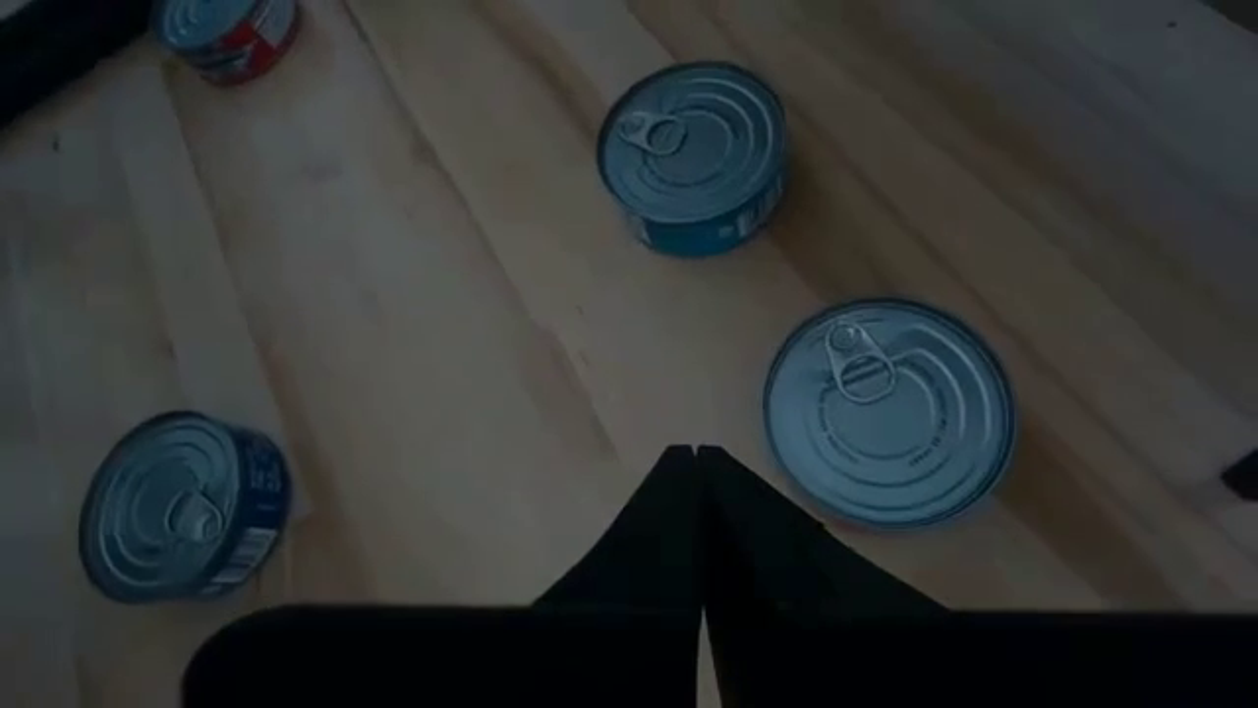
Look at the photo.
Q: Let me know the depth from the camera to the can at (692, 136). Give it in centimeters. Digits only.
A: 28.5
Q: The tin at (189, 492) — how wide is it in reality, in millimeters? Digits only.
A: 89
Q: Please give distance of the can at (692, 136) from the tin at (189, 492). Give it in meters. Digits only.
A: 0.277
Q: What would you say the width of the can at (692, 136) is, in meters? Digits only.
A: 0.082
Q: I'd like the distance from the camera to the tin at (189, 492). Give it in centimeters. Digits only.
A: 28.3
